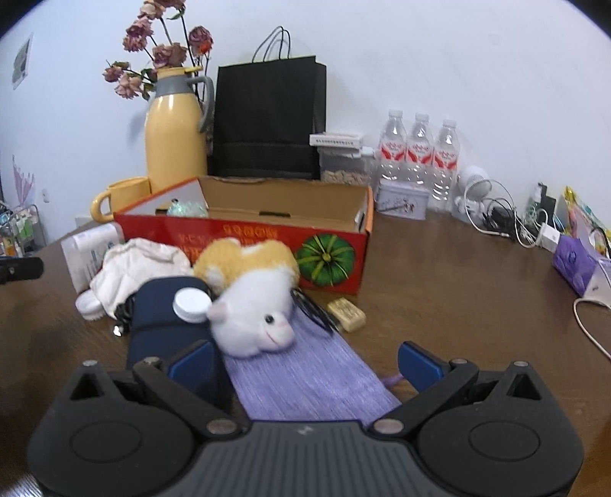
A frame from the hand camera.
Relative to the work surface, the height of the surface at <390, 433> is 11.1cm.
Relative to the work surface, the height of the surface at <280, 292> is 4.5cm.
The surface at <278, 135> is 14.7cm above the work surface.
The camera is 16.7cm above the work surface.
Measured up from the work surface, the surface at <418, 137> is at 17.1cm.
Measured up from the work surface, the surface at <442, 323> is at 0.0cm.
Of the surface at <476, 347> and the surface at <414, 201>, the surface at <414, 201> is higher.
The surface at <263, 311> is 4.2cm above the work surface.
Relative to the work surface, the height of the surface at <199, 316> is 3.8cm.
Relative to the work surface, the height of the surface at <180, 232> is 5.3cm.
